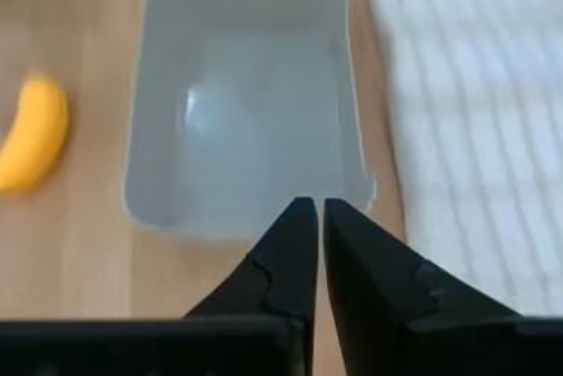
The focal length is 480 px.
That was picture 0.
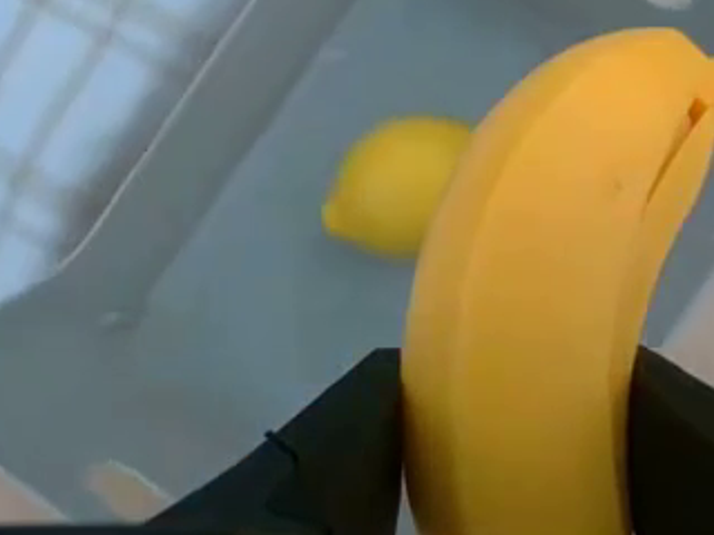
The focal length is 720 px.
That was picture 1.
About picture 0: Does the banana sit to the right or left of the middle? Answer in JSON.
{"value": "left"}
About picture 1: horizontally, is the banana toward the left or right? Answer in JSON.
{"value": "right"}
